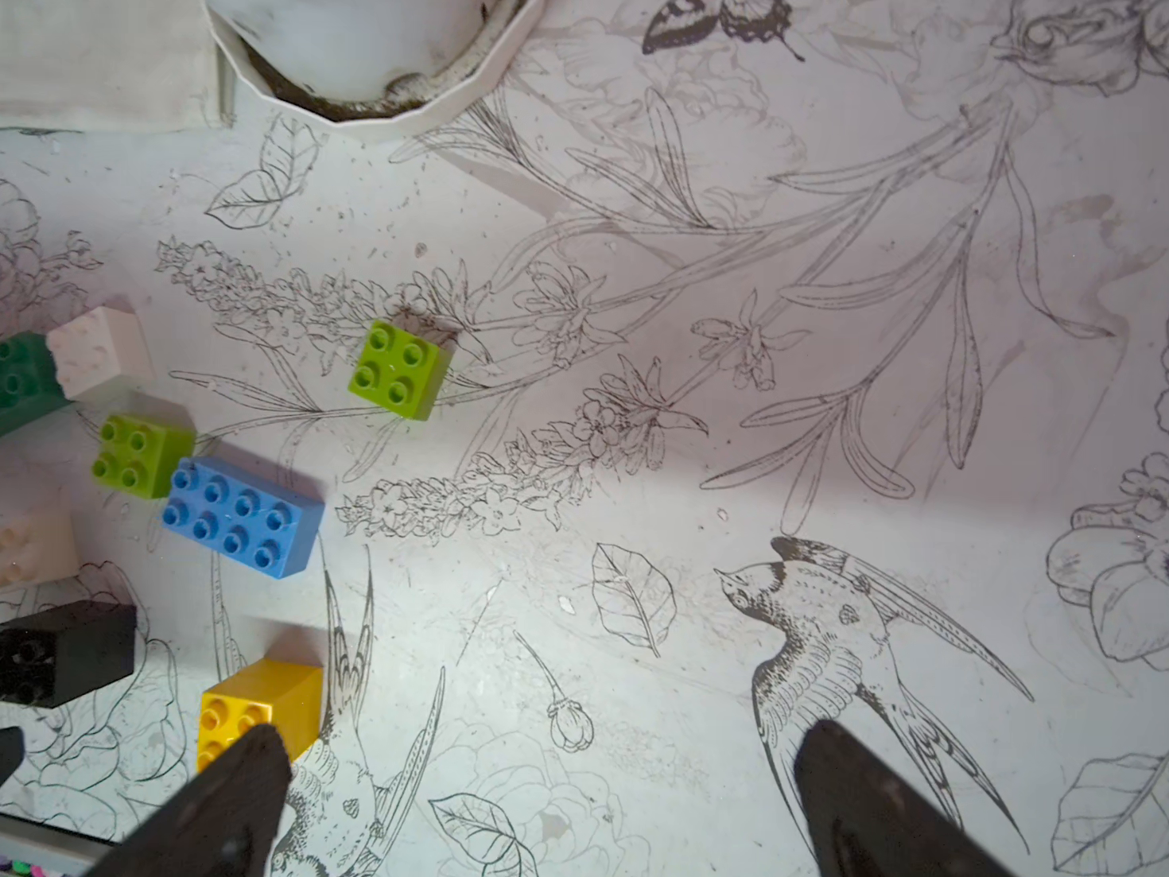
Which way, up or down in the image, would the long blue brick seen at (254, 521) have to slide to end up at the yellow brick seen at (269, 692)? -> Down.
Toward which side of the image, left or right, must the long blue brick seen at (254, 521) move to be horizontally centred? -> Right.
